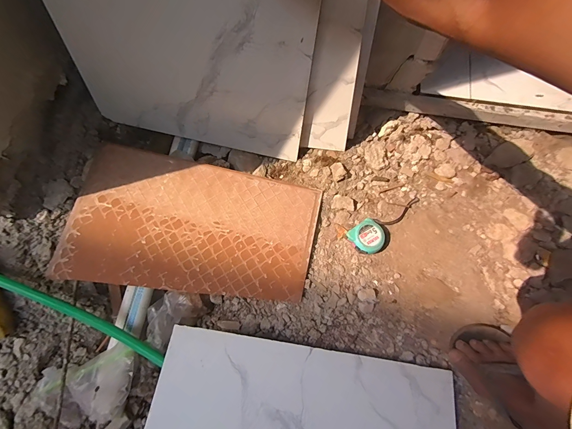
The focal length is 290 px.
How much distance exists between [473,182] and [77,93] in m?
0.949

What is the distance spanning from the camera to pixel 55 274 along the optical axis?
0.560m

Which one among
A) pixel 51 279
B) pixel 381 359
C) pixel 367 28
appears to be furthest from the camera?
pixel 51 279

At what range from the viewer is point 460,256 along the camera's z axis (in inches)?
23.09

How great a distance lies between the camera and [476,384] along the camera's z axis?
499 millimetres

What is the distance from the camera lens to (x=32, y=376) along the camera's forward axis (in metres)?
0.553

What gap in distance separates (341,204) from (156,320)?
1.414ft

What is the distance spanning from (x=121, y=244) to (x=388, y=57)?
0.665 metres

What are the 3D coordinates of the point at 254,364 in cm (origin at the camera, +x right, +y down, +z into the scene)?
(-5.3, 25.6, 49.3)

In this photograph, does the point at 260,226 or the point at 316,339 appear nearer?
the point at 316,339

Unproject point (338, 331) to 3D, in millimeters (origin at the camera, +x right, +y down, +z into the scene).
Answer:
(100, 224, 554)

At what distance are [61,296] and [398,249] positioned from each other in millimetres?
677

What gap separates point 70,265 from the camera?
56.3 centimetres

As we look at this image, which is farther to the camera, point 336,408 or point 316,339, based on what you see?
point 316,339

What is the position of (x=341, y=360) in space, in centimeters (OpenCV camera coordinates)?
(9.6, 25.5, 50.5)

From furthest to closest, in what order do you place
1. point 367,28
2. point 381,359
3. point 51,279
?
point 51,279 → point 381,359 → point 367,28

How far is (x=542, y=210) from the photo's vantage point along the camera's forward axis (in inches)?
23.49

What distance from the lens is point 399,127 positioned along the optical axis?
0.673 metres

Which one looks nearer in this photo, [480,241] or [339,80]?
[339,80]

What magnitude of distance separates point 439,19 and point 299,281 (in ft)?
1.520

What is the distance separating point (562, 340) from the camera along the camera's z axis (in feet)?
0.695

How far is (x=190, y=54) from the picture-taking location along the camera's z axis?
20.99 inches

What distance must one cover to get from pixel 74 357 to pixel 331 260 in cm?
55.7
